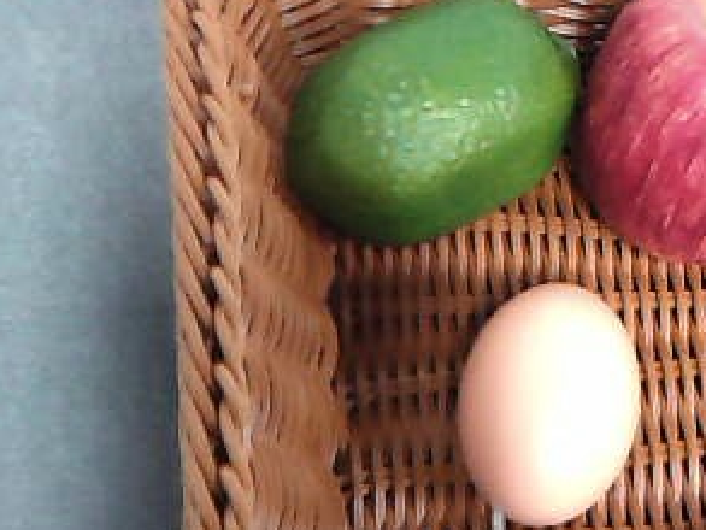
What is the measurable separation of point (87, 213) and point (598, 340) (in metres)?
0.143

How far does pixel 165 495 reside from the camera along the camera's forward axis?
276mm

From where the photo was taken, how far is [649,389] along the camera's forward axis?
28.8cm

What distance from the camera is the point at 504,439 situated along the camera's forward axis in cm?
24.3

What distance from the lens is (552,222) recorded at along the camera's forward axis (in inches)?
12.10

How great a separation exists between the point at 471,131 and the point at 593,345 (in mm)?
59

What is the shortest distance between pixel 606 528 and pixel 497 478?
0.146 ft

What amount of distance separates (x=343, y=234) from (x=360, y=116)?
0.156ft

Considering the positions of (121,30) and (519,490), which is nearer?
(519,490)

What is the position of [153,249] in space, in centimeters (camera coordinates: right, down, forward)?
(-5.3, -0.4, 30.5)

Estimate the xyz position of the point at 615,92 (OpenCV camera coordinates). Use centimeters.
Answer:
(6.5, -4.3, 26.6)

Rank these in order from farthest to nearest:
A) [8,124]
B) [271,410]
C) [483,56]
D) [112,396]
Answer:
1. [8,124]
2. [112,396]
3. [483,56]
4. [271,410]

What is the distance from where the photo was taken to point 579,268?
0.304 meters

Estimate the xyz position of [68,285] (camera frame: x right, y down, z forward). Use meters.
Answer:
(-0.072, 0.006, 0.299)

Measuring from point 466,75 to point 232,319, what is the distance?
8.2 centimetres

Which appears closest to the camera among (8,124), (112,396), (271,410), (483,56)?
(271,410)

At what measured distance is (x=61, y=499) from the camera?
27.4 cm

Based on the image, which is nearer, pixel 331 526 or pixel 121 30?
pixel 331 526

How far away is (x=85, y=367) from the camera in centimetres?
28.9

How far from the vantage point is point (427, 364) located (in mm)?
285

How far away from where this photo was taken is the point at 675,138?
0.835 feet

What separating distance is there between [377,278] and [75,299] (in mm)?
77
